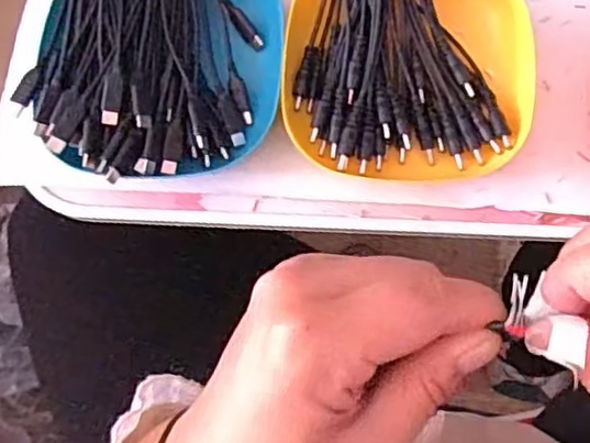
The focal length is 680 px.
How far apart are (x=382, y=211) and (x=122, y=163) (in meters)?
0.14

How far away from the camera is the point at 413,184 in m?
0.38

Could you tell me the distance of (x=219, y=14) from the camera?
40.0cm

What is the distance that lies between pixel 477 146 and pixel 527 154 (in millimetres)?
35

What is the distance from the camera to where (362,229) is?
390 millimetres

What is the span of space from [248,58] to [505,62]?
0.15 m

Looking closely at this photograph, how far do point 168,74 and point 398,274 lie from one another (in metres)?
0.22

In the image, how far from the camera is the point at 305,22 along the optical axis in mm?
380

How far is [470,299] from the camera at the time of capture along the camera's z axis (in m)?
0.22

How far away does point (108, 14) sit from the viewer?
38.2 cm

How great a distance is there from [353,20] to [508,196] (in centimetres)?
13.3

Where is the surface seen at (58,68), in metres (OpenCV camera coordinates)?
(-0.128, -0.085, 0.381)

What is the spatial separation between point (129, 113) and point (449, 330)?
23.0cm

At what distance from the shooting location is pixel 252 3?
401 mm

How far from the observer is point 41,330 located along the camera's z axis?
54.6 cm

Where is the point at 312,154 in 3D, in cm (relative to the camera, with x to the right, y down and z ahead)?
(1.1, -3.8, 37.1)

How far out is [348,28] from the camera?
37.5 centimetres

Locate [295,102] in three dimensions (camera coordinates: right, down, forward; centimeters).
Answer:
(0.1, -6.8, 38.0)
